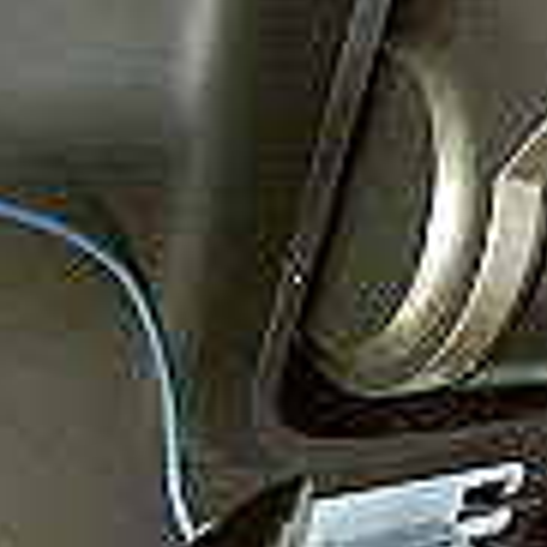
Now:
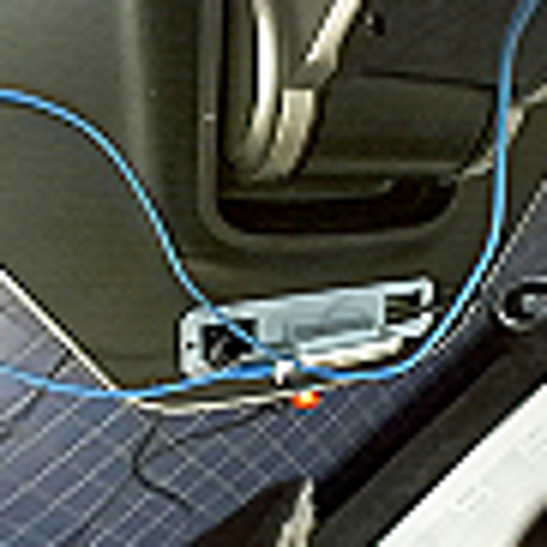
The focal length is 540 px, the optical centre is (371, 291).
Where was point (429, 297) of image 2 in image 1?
[517, 485]
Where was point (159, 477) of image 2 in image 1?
out of view
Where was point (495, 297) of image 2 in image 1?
hidden
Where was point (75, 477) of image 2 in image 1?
out of view
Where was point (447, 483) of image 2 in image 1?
out of view
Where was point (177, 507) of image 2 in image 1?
out of view
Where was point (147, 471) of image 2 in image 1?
out of view
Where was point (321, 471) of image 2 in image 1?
out of view
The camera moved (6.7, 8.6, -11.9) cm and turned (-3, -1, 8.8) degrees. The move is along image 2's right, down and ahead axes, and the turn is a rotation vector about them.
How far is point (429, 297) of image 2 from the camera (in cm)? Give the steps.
Match in image 1: (517, 485)
Lens distortion: small
With the camera's turn undone = (517, 485) rotated by (3, 1, -8.8) degrees = (550, 430)
Parallax in y = 430 - 297 = 133 px
Pixels from centre = 430 - 291 = 139 px
Depth = (focal length · move down - pixels from centre · move ahead) / parallax = (540 · 8.6 - 139 · (-11.9)) / 133 = (4644 - (-1654.1)) / 133 = 6298.1 / 133 = 47.4 cm
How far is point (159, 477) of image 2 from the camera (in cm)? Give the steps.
Match in image 1: out of view, so can't triangulate
Estimated depth ≈ 81.3 cm
